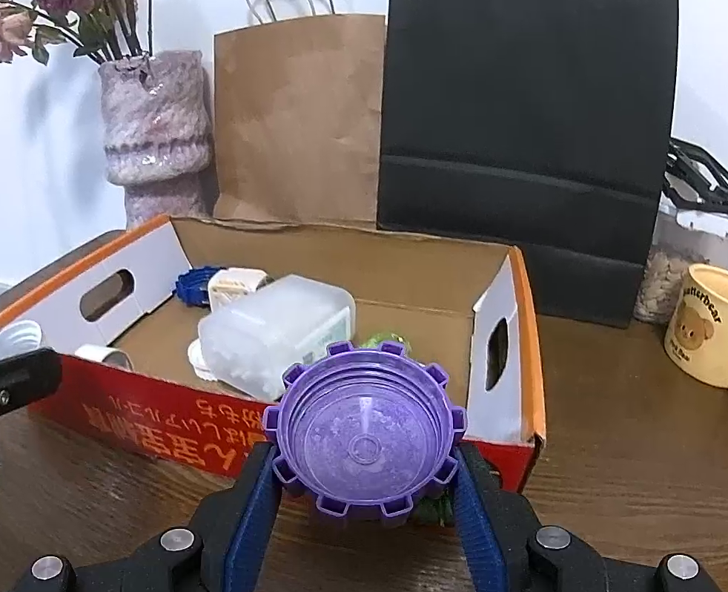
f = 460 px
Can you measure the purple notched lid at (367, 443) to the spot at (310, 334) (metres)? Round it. 0.14 m
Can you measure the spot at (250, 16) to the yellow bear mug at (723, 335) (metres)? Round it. 0.58 m
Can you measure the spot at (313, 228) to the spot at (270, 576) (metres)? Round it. 0.28 m
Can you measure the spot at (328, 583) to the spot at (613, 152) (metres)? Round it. 0.37 m
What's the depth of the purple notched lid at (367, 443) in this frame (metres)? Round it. 0.12 m
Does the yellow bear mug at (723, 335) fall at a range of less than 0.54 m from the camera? yep
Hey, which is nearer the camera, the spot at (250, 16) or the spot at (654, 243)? the spot at (654, 243)
